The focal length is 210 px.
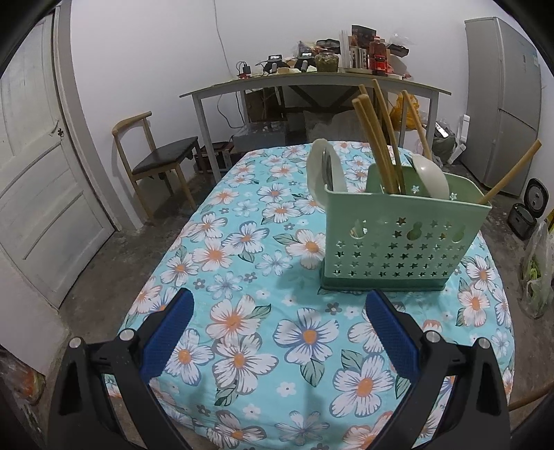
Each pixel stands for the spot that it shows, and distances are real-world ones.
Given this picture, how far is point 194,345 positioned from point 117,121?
1398mm

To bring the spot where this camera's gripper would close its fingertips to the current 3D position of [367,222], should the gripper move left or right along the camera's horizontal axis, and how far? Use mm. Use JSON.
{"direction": "right", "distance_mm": 82}

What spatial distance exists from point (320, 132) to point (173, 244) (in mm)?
1086

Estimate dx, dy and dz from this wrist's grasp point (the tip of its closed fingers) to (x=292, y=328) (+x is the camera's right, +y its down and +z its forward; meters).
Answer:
(0.017, 0.070, 0.089)

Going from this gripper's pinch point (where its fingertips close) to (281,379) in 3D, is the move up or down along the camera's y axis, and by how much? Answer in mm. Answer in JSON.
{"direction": "down", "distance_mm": 112}

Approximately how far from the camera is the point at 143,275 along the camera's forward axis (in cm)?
96.7

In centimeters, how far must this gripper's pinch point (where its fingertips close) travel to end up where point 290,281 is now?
14.2

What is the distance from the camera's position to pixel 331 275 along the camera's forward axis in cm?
24.5

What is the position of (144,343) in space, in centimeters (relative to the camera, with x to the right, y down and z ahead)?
(-5.1, 4.3, 6.3)

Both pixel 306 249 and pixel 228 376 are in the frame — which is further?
pixel 306 249

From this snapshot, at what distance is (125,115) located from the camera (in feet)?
3.11

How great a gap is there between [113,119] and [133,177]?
0.43m

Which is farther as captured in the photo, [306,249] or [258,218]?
[258,218]

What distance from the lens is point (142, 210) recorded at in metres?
1.28

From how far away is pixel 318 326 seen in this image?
0.22m

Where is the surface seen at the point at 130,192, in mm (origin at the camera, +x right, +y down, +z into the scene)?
(-975, -274, 1157)

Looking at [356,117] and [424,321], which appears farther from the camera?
[356,117]

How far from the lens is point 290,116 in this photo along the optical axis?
5.699 ft

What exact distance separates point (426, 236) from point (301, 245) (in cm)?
17.8

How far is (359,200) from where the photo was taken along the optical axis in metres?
0.17

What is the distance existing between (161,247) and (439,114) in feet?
8.29

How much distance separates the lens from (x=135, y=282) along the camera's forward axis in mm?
936

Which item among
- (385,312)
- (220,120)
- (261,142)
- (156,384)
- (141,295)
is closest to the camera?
(385,312)

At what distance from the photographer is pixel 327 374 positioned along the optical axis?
6.93 inches

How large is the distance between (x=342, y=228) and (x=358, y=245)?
0.098 ft

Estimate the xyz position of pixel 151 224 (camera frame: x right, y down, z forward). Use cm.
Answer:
(-86.4, -6.2, 128.8)

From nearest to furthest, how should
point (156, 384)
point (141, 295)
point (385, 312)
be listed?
point (385, 312) < point (156, 384) < point (141, 295)
